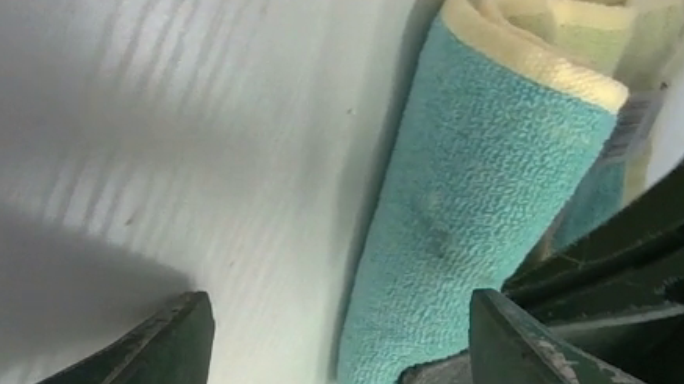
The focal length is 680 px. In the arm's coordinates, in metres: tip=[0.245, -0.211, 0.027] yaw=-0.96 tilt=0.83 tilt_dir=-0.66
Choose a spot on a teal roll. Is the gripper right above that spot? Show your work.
Teal roll: pixel (470, 199)
Spot straight below the gripper: (268, 254)
Error right in the picture ≈ 0.037 m
Error up in the picture ≈ 0.012 m
Picture right, in the arm's axes = (cos(yaw), sin(yaw)) = (cos(-0.96), sin(-0.96)) = (0.574, -0.819)
Picture up, in the arm's axes = (-sin(yaw), cos(yaw)) = (0.819, 0.574)
Move = error right × picture right + error up × picture up = 0.037 × (0.574, -0.819) + 0.012 × (0.819, 0.574) = (0.031, -0.023) m
Target = tip + move = (0.245, -0.211) + (0.031, -0.023) = (0.276, -0.234) m
Length of the move = √(0.031² + (-0.023)²) = 0.039 m
Lined up (within 0.02 m)? 0.039 ≥ 0.02, so no
